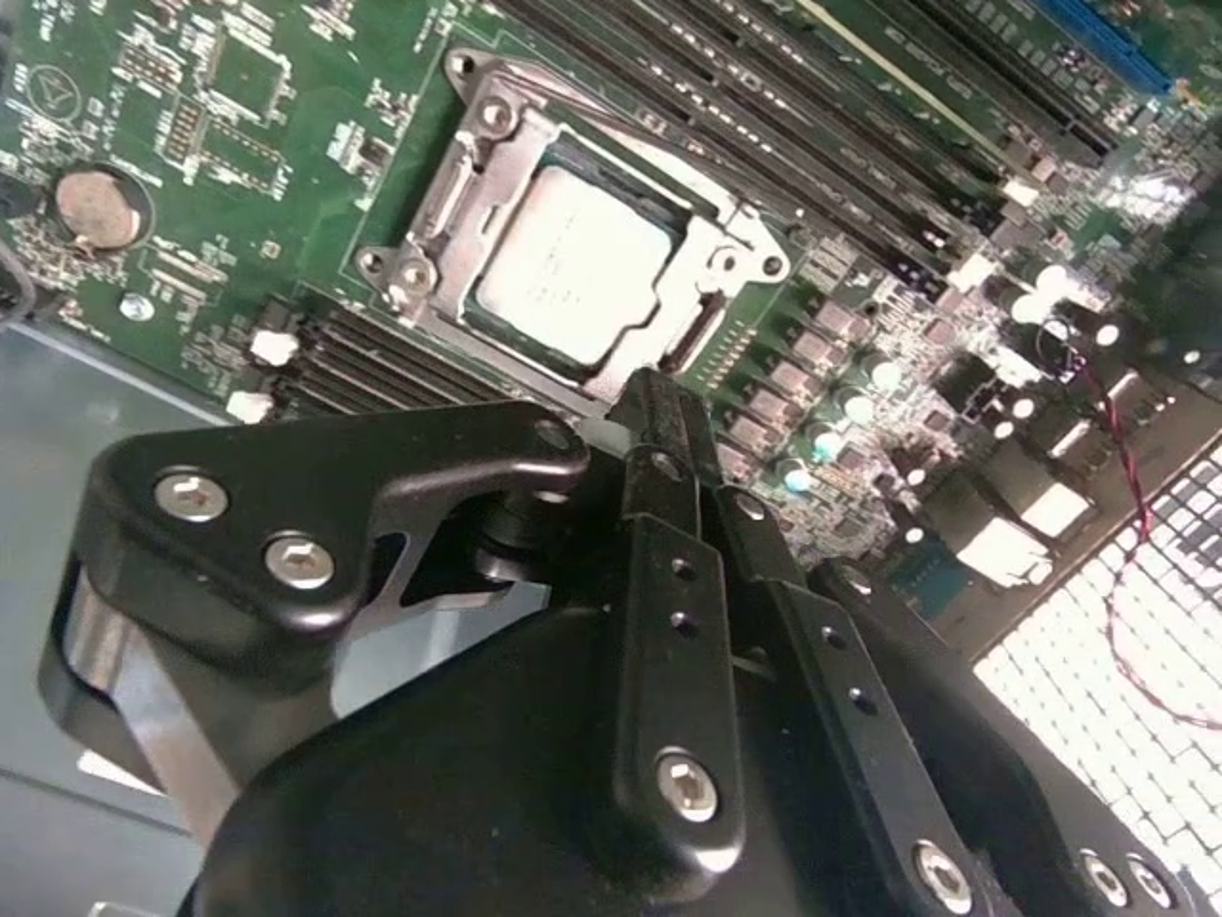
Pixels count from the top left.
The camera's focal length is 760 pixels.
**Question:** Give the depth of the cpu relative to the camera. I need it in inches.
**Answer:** 8.0 in.

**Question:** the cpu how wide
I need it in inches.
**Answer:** 1.7 in.

